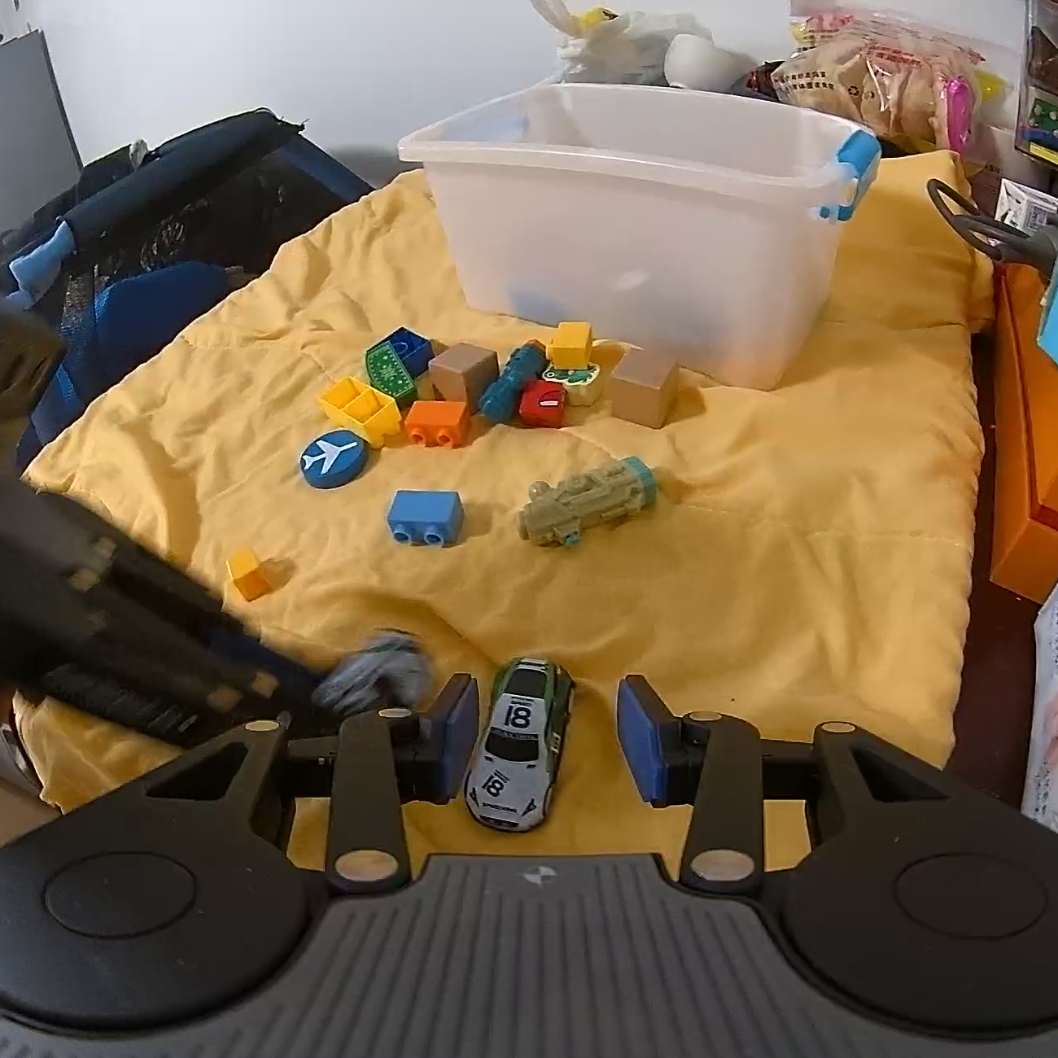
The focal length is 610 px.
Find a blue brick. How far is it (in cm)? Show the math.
Location: (426, 516)
Edges: (386, 518), (464, 518)
Size in the image = 464 − 386 = 78 px
Physical size ≈ 3.6 cm
Distance from the camera = focal length × physical size ÷ size in the image = 610 × 3.6 ÷ 78 = 28.2 cm
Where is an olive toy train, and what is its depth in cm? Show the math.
Location: (589, 501)
Edges: (518, 525), (657, 482)
Size in the image = √((657 − 518)² + (525 − 482)²) = 145 px
Physical size ≈ 6.4 cm
Distance from the camera = focal length × physical size ÷ size in the image = 610 × 6.4 ÷ 145 = 26.9 cm
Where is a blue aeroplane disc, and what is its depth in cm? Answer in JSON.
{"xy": [334, 459], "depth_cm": 31.6}
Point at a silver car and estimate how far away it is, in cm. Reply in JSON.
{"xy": [386, 668], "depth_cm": 21.1}
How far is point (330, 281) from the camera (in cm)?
48.3
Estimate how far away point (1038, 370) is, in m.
0.233
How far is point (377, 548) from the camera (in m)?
0.279
